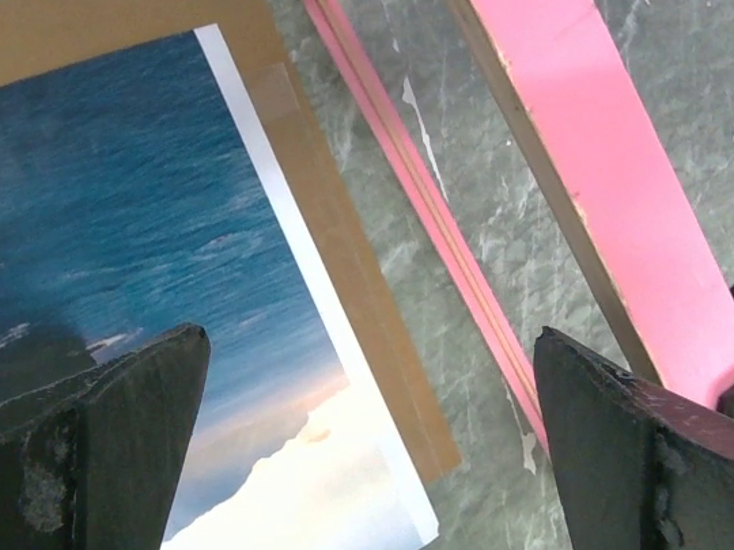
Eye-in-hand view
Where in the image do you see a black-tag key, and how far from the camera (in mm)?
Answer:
not visible
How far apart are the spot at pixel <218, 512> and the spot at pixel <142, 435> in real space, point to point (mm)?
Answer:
306 mm
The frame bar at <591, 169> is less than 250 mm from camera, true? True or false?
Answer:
true
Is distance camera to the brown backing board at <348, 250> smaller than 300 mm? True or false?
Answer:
false
